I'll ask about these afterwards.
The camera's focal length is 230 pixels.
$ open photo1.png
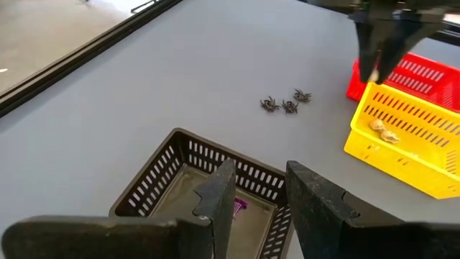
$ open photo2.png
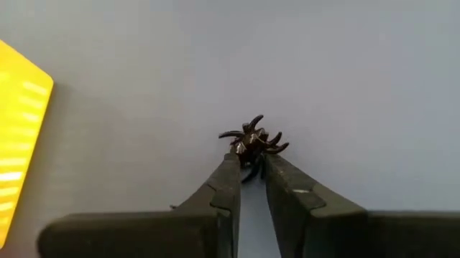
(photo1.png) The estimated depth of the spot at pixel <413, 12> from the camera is 236 mm.
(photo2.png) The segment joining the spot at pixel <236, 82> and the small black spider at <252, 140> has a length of 31 mm.
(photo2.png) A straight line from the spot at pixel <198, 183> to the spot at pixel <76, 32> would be 108 mm long.
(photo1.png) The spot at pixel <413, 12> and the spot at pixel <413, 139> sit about 194 mm from each other.
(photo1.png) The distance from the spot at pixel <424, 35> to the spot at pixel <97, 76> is 446 mm.
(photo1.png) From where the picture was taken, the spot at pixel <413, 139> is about 345 mm away.
